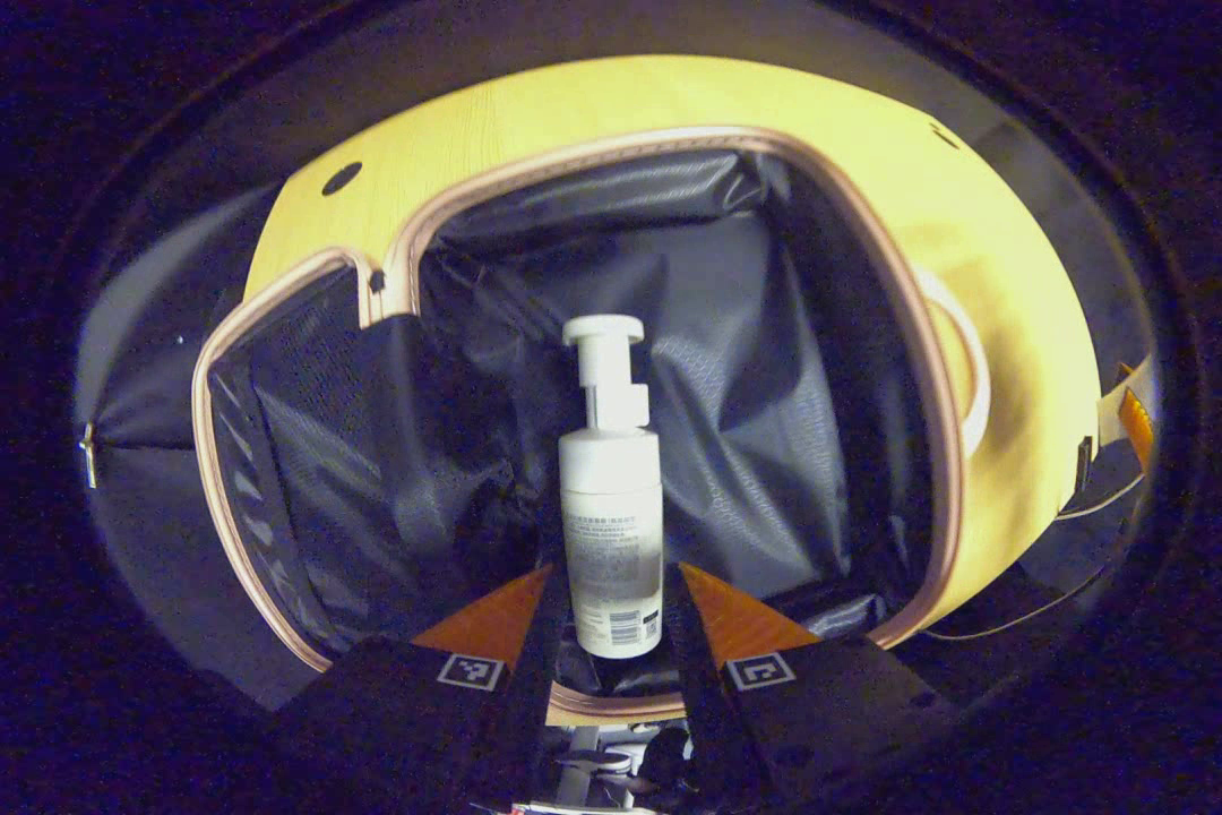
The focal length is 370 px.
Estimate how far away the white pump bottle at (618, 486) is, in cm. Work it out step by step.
Physical span ≈ 3.5 cm
Opposite edges: (561, 490), (662, 484)
Apparent span = √((662 - 561)² + (490 - 484)²) = 101 px
Distance from the camera = focal length · physical span / apparent span = 370 · 3.5 / 101 = 12.8 cm
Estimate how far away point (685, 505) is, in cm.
18.5
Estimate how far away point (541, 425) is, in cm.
17.9
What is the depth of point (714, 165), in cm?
14.7
